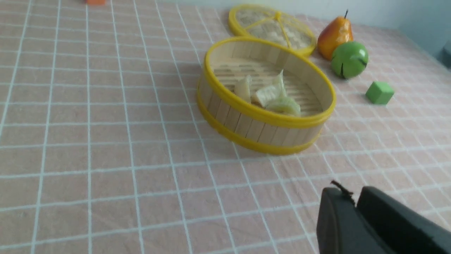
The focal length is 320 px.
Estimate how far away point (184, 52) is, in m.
0.66
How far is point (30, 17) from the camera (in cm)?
58.1
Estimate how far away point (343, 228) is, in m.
0.09
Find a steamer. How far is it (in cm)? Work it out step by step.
Pixel: (247, 122)
Edges: (202, 68), (323, 124)
Size in pixels = sqrt((323 - 202)**2 + (124 - 68)**2) = 133 px
Real size ~ 19.6 cm
Distance from the camera = focal length * real size / size in pixels = 320 * 19.6 / 133 = 47.2 cm
